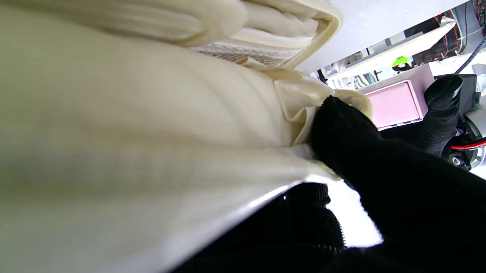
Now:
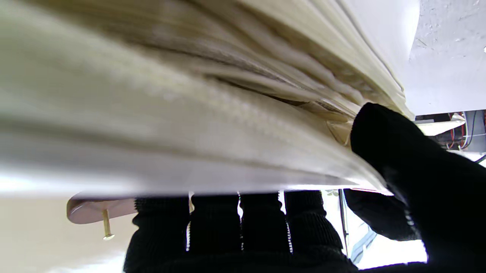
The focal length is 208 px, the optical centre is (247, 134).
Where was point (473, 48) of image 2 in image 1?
out of view
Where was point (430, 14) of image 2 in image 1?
out of view
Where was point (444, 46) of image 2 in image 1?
out of view
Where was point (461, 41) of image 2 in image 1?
out of view
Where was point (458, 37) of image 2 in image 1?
out of view
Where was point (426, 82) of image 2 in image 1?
out of view
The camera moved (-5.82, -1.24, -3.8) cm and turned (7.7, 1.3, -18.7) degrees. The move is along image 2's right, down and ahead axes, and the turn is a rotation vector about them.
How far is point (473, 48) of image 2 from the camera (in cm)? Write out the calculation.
Same point in image 1: out of view, so can't triangulate
Depth by eye ≈ 22.9 cm
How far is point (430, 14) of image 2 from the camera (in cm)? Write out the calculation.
Same point in image 1: out of view, so can't triangulate
Depth by eye ≈ 17.1 cm
